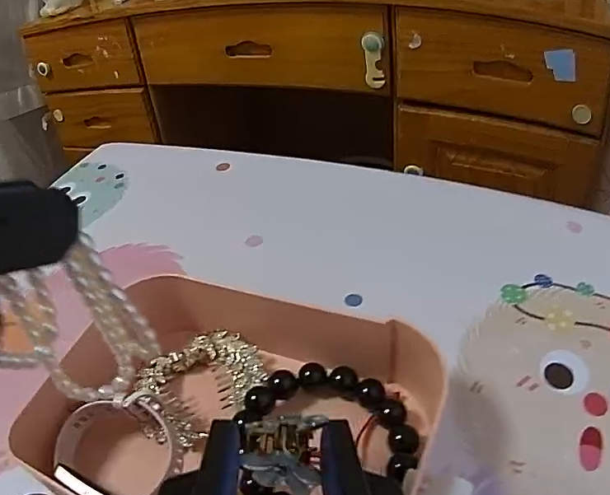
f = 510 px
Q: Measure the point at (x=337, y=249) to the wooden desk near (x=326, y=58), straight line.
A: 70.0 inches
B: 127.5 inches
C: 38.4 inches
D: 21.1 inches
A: D
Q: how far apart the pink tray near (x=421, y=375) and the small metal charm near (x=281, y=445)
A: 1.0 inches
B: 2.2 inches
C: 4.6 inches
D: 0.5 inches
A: C
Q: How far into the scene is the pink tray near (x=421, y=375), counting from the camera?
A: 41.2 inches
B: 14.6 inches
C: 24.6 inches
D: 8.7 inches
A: D
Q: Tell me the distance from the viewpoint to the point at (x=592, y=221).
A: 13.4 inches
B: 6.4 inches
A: A
